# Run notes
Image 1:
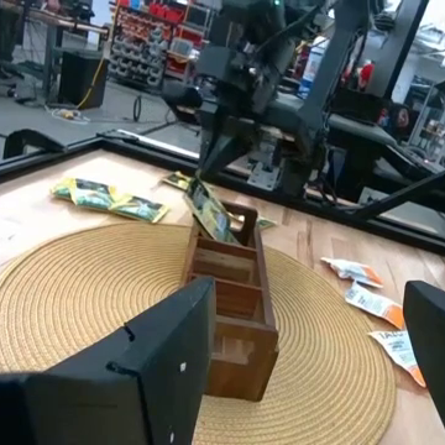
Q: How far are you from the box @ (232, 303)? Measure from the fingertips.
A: 23.3 cm
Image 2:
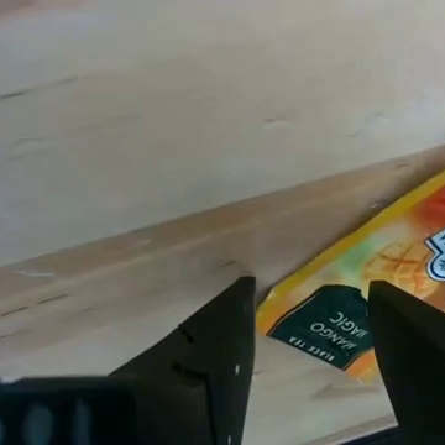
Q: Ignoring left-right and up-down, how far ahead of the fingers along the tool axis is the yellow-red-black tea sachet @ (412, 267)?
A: 0.7 cm
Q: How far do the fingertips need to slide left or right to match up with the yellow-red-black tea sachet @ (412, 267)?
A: right 2.8 cm
